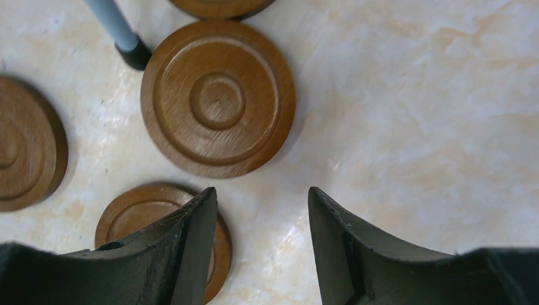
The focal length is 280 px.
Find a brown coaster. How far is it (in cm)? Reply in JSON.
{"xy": [218, 93], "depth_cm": 19.3}
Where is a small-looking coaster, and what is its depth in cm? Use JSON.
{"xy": [152, 200], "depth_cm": 20.8}
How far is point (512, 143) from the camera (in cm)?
18.9
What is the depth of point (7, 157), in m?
0.217
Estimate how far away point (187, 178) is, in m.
0.213
